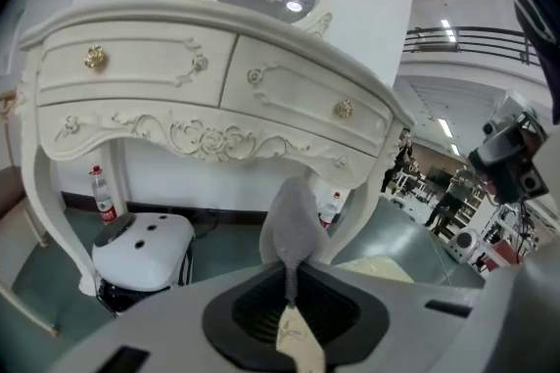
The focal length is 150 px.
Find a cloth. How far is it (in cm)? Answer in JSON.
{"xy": [293, 236], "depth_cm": 10.8}
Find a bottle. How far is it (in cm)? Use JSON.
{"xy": [327, 213], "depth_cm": 94.0}
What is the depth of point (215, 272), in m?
0.539
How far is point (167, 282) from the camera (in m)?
0.281
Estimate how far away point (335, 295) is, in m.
0.066
